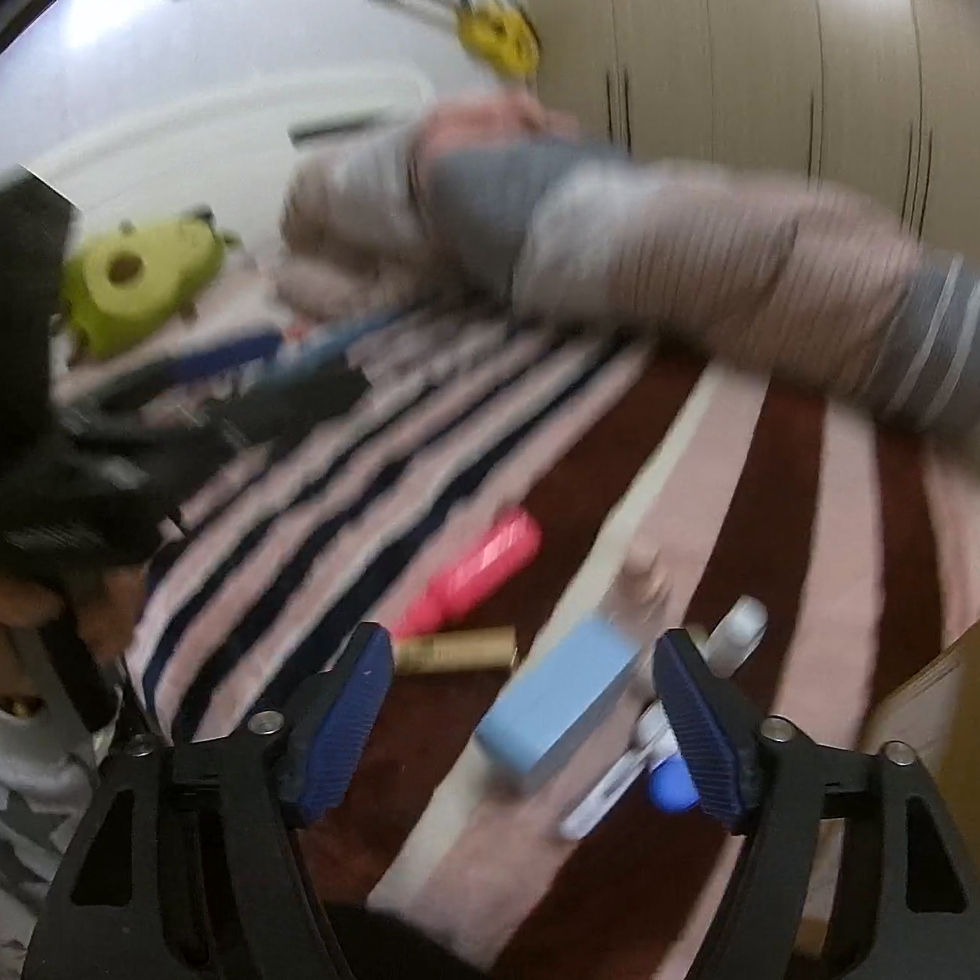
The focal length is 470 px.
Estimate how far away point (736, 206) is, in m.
0.383
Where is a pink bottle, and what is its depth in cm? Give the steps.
Position in the image: (507, 549)
Edge pixels: (402, 638), (535, 522)
Apparent size = √((535 − 402)² + (638 − 522)²) = 176 px
Actual size ≈ 11.5 cm
Depth = focal length × actual size / apparent size = 470 × 11.5 / 176 = 30.7 cm
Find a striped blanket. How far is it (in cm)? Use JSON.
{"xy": [871, 552], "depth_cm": 28.7}
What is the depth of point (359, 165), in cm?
53.6
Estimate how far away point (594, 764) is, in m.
0.222
